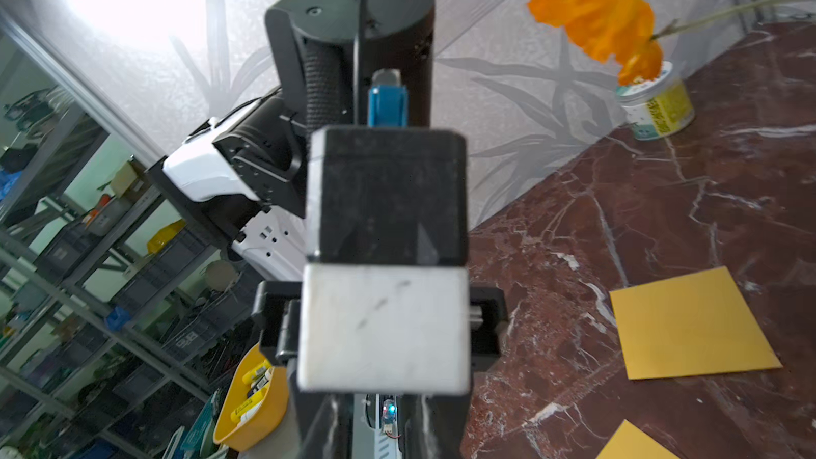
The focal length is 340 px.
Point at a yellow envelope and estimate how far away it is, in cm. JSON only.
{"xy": [688, 326], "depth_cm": 34.7}
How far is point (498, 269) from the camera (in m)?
0.595
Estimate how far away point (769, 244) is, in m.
0.352
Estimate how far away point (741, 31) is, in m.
0.599
